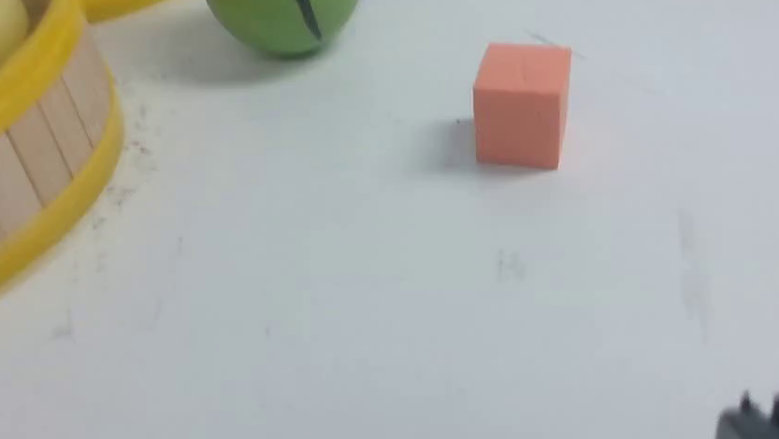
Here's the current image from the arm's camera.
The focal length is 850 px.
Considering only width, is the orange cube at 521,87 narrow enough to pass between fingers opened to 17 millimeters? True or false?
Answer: False.
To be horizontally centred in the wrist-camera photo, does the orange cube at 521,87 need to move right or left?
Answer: left
